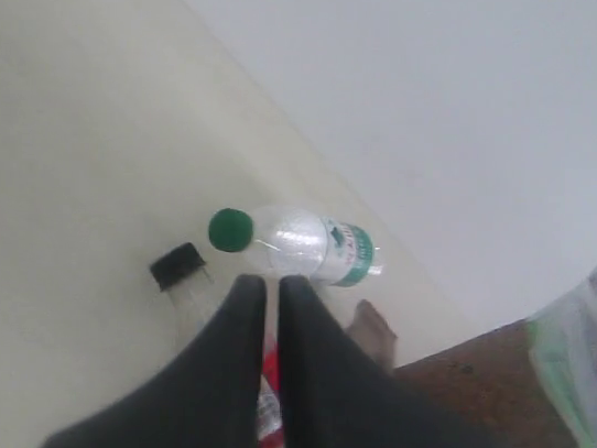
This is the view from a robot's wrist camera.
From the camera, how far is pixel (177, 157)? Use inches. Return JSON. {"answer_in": 16.6}
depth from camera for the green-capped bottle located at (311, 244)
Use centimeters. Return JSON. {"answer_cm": 38.1}
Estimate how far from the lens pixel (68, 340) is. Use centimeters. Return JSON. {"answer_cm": 27.6}
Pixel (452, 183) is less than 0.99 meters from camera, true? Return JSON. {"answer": true}
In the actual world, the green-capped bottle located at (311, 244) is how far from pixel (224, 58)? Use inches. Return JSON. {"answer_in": 11.5}
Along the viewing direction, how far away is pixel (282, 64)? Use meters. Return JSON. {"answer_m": 0.560}
